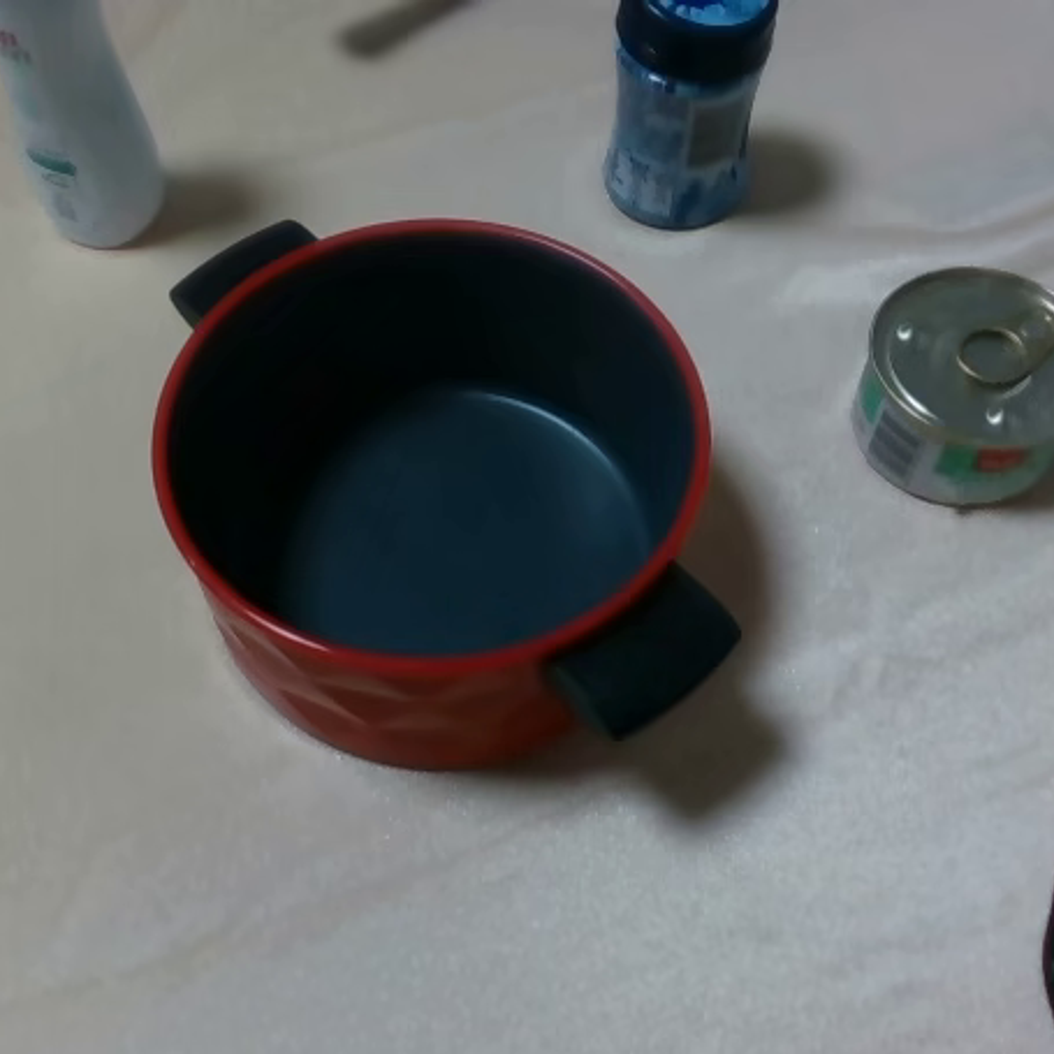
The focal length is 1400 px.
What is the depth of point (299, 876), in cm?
37.2
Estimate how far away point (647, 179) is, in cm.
47.4
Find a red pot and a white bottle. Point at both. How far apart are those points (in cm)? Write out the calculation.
Red pot: at (432, 457), depth ~ 43.8 cm
White bottle: at (91, 160), depth ~ 45.8 cm
Gap in the image plane ~ 14.7 cm
Depth gap = 45.8 - 43.8 = 2.0 cm
Total distance = sqrt(gap in the image plane**2 + depth gap**2) = sqrt(14.7**2 + 2.0**2) = 14.8 cm
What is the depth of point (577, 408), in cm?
43.2
